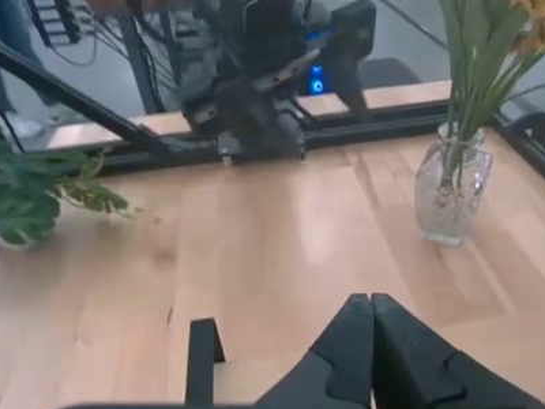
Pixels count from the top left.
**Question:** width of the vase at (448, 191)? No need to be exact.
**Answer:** ~3 inches.

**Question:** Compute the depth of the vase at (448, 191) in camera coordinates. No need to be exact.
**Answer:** ~18 inches.

